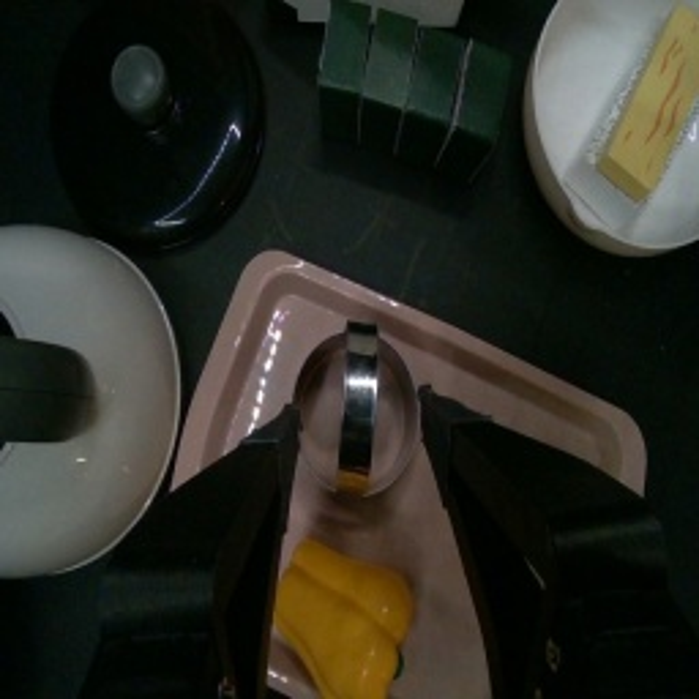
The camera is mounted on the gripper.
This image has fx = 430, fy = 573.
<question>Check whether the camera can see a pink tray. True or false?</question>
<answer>true</answer>
